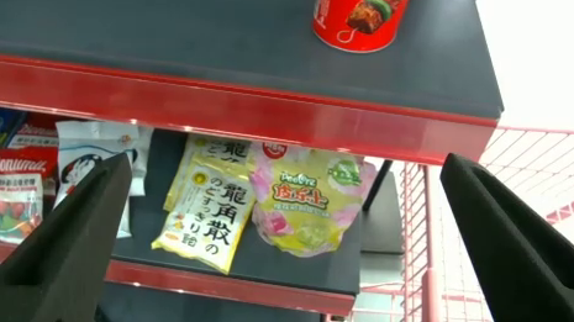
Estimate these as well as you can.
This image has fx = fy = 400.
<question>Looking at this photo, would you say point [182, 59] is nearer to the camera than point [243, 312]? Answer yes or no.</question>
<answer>yes</answer>
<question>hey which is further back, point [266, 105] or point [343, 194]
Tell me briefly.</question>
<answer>Point [343, 194] lies farther out.</answer>
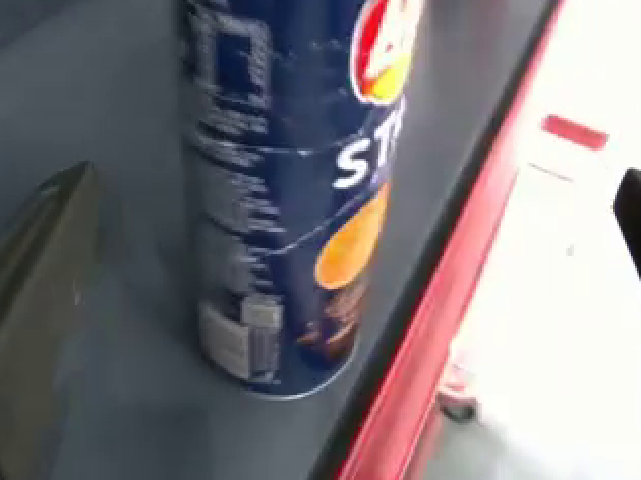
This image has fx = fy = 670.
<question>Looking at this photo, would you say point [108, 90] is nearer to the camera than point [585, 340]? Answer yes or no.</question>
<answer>yes</answer>
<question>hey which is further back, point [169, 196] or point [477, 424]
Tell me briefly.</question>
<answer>Point [477, 424] lies farther out.</answer>
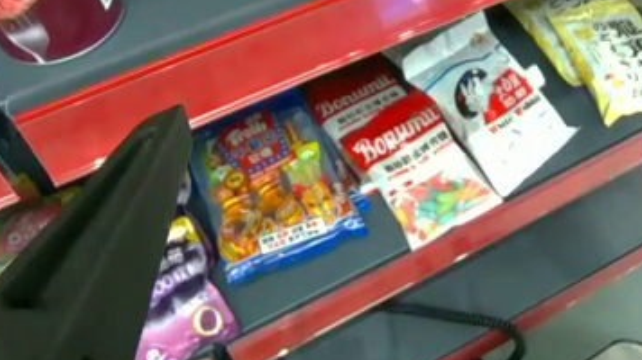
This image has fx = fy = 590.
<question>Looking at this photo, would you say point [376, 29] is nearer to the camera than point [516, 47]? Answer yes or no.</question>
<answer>yes</answer>
